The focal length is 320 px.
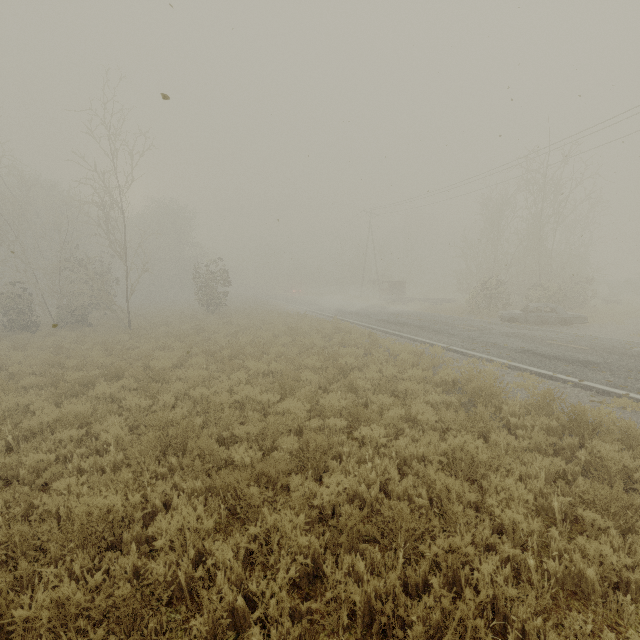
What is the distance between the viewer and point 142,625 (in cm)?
286

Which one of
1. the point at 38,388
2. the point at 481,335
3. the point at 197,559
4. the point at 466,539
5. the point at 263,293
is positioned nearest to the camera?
the point at 466,539

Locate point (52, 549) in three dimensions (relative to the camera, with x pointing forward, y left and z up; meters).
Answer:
(3.60, 3.01, -2.58)

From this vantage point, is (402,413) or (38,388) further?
(38,388)

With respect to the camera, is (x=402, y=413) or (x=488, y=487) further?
(x=402, y=413)

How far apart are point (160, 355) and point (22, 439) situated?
20.7ft

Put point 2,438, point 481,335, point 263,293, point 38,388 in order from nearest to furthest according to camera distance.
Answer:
point 2,438, point 38,388, point 481,335, point 263,293

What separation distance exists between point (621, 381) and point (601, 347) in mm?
4222

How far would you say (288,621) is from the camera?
9.77 feet

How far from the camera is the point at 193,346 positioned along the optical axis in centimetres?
1329

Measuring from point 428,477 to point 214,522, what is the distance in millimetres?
2888

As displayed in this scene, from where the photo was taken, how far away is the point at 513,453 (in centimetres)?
524

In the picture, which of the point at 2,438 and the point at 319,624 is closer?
the point at 319,624

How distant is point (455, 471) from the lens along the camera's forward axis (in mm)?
5133

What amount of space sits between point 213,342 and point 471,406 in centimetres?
1142

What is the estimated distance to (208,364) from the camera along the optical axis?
11.3 m

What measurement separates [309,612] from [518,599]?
6.43ft

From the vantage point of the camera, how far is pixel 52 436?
248 inches

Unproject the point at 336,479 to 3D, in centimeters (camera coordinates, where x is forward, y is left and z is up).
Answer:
(465, -24, -232)

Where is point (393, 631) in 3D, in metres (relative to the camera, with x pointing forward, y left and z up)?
(2.67, -0.61, -2.60)

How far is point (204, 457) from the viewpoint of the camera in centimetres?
536
